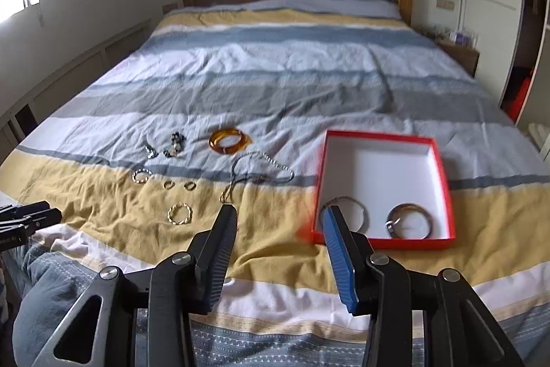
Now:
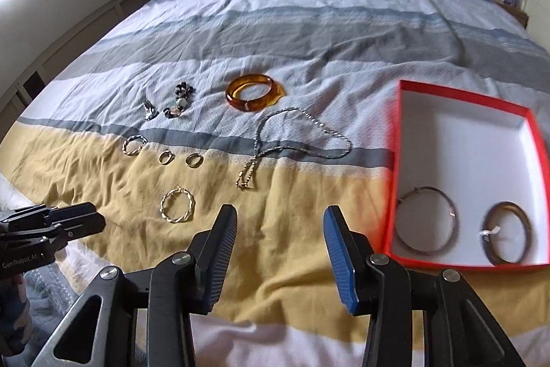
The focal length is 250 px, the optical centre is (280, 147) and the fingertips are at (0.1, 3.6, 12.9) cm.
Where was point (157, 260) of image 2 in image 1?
[165, 251]
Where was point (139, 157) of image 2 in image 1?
[147, 184]
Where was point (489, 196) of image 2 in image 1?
[394, 200]
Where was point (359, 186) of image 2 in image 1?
[297, 198]
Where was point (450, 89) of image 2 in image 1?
[367, 133]
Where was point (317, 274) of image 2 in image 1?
[272, 248]
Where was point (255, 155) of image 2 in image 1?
[231, 182]
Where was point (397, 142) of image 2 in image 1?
[323, 171]
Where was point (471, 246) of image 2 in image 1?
[378, 233]
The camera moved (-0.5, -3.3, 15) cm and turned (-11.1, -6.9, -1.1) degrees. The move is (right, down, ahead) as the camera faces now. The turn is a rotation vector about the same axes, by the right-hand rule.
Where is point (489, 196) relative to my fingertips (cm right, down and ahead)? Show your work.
In image 1: (394, 200)
Lens distortion: too large to triangulate
Depth ~ 19.7 cm
Right of the camera ~ 22.9 cm
Down from the camera ~ 5.3 cm
Offset = (right, down, depth) - fingertips = (22.9, 5.3, 19.7) - (0.1, 3.6, 12.9) = (22.8, 1.7, 6.8) cm
Would closing now pinch that exact spot? no
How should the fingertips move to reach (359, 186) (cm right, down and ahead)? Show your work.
In image 1: (297, 198)
Lens distortion: small
Corrected for the turn = (297, 198) rotated by (11.1, 6.9, 1.1) degrees = (327, 150)
Shift in y = 150 - 186 = -36 px
Pixels from centre = 150 - 147 = 3 px
Depth = (focal length * move down - pixels from centre * move ahead) / shift = (250 * (-3.3) - 3 * 15) / (-36) = (-825 - 45) / (-36) = -870 / (-36) = 24.2 cm
Right of the camera ~ 8.0 cm
Down from the camera ~ 3.9 cm
Offset = (right, down, depth) - fingertips = (8.0, 3.9, 24.2) - (0.1, 3.6, 12.9) = (7.9, 0.3, 11.3) cm
Would closing now pinch that exact spot? no
